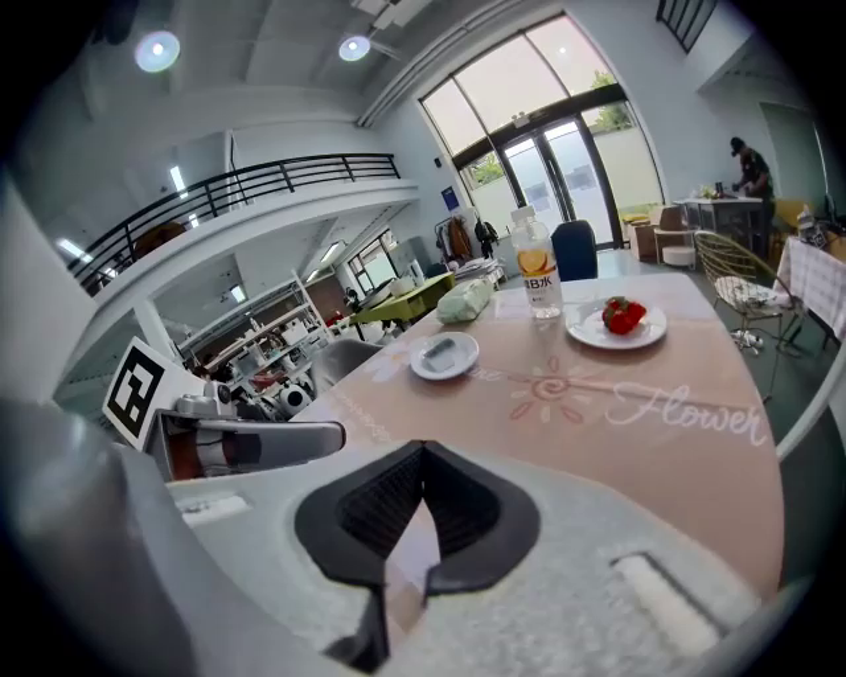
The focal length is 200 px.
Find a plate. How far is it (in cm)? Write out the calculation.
Position in the image: (465, 353)
Edges: (413, 368), (476, 343)
Apparent size = √((476 − 413)² + (368 − 343)²) = 68 px
Real size ≈ 12.3 cm
Depth = focal length × real size ÷ apparent size = 200 × 12.3 ÷ 68 = 36.2 cm
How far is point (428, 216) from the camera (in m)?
3.998
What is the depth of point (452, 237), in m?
3.674
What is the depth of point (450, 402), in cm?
26.1
